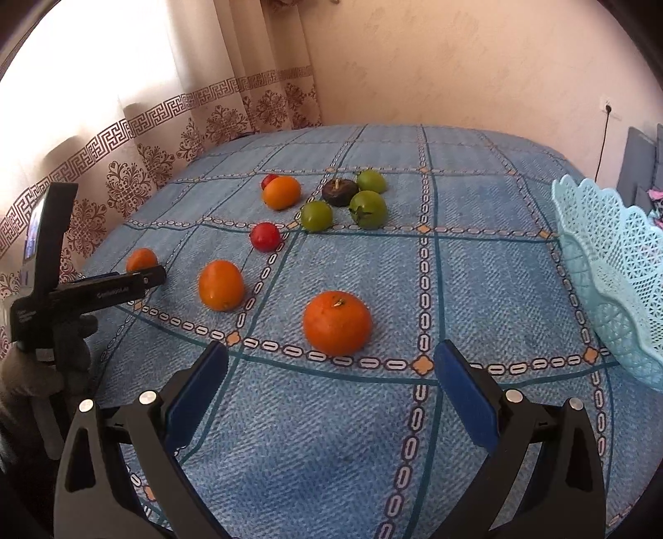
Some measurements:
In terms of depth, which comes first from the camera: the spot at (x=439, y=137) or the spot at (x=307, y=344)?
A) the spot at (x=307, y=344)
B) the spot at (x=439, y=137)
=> A) the spot at (x=307, y=344)
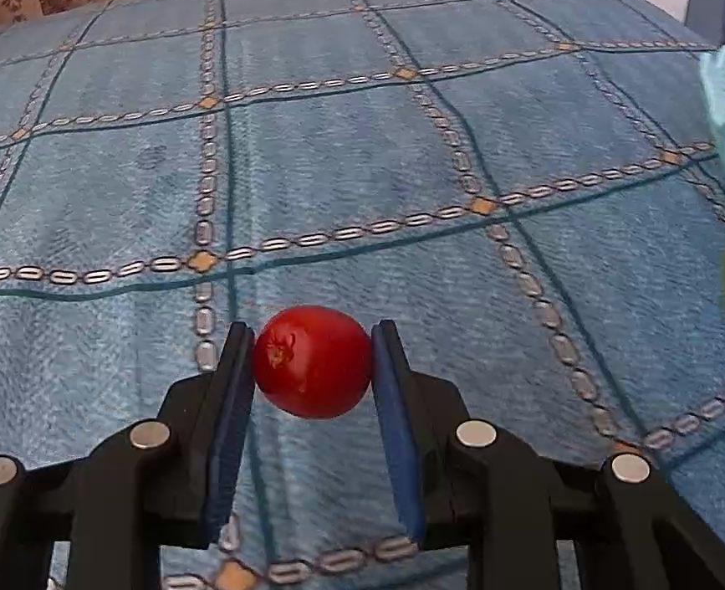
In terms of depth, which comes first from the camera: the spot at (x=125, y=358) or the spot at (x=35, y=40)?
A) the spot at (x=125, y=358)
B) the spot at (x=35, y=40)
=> A) the spot at (x=125, y=358)
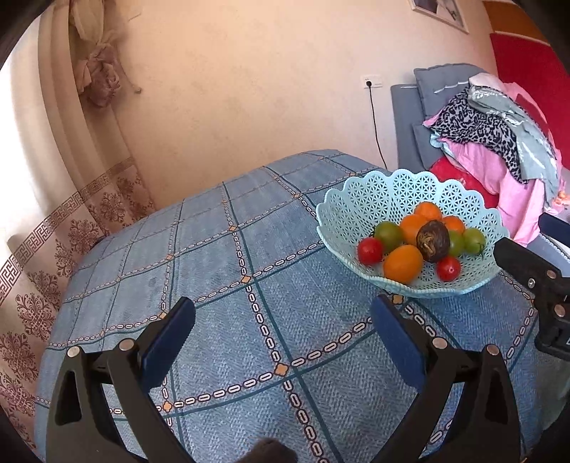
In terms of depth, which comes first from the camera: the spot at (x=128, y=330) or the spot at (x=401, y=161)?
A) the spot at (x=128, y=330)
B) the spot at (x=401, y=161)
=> A) the spot at (x=128, y=330)
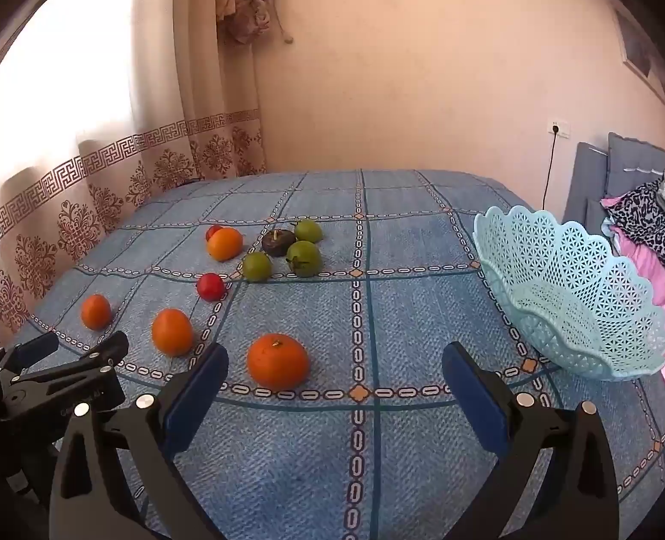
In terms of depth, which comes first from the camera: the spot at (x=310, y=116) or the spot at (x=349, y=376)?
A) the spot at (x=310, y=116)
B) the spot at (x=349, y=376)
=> B) the spot at (x=349, y=376)
